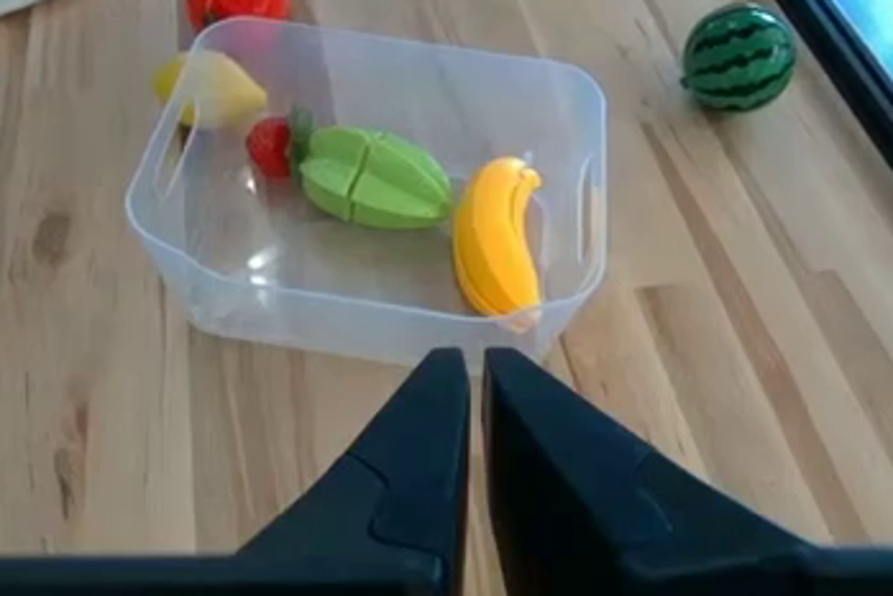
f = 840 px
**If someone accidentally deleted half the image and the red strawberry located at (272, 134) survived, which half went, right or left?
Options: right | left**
right

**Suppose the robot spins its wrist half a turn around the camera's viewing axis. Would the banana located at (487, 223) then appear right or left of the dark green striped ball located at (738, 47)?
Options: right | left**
right

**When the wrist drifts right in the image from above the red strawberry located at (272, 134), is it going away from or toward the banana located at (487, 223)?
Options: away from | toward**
toward

